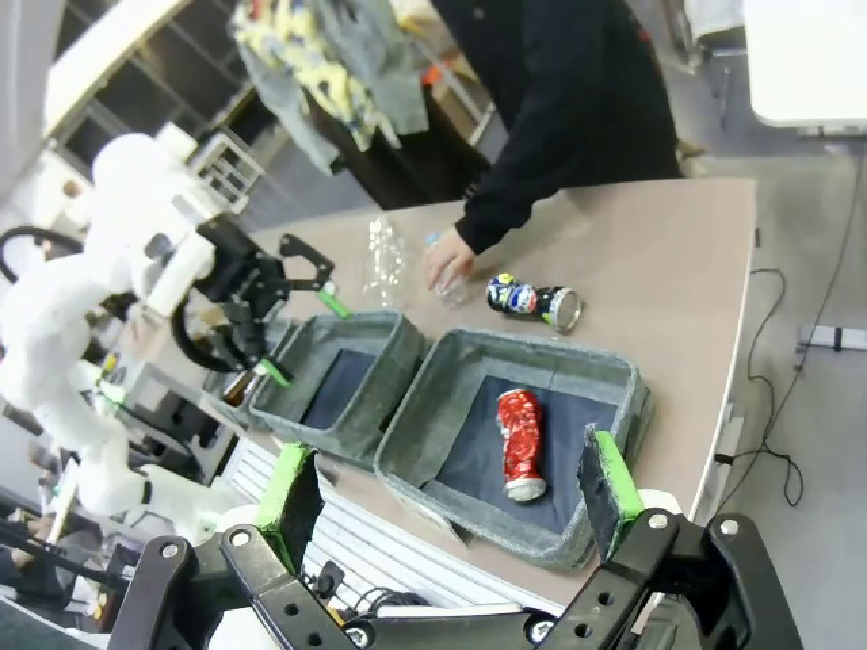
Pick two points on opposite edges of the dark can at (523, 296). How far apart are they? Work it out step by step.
True size ≈ 13.7 cm
Endpoints: (488, 284), (579, 315)
Size in the image = √((579 − 488)² + (315 − 284)²) = 96 px
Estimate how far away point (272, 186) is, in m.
4.803
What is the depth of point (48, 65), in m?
2.776
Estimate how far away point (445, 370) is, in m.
0.672
